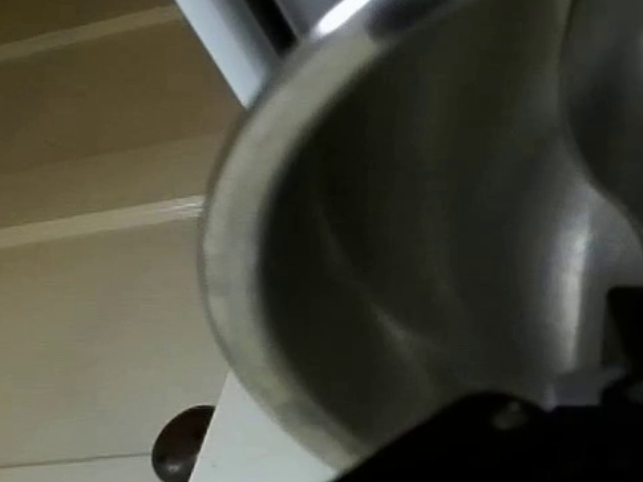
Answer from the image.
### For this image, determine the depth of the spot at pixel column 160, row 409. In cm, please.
76.2 cm

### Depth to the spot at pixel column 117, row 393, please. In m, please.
0.796 m

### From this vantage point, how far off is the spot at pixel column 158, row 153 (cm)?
102.4 cm

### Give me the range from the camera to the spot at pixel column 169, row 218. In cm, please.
93.5 cm

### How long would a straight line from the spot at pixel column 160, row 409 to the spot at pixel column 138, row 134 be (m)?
0.393 m

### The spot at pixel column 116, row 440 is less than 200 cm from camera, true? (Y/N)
Y

